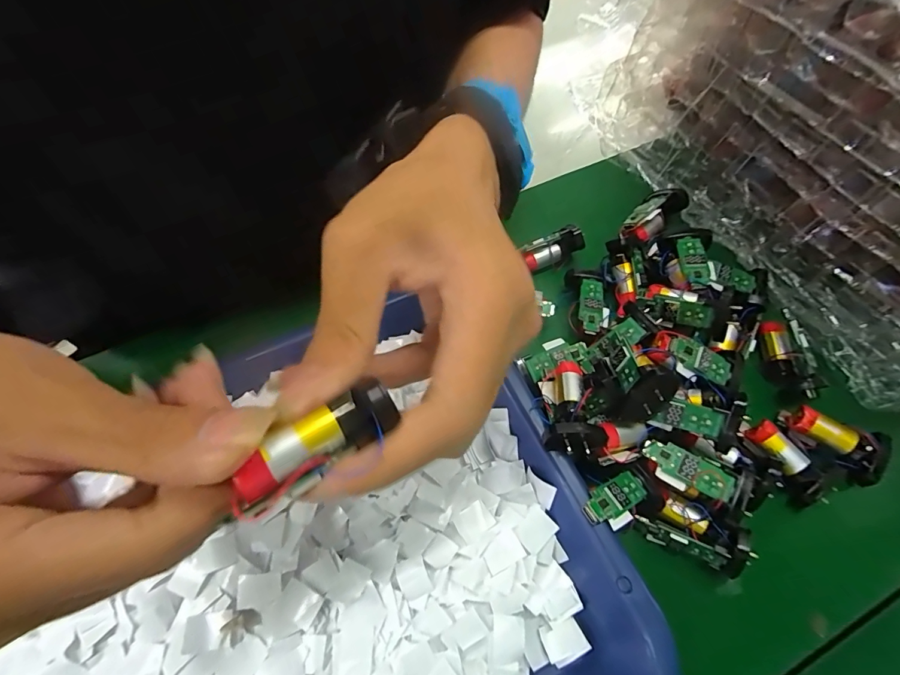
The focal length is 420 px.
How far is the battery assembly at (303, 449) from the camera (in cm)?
11.2
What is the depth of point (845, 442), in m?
0.23
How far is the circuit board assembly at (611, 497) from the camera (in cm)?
21.5
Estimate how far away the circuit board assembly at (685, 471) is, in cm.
21.8
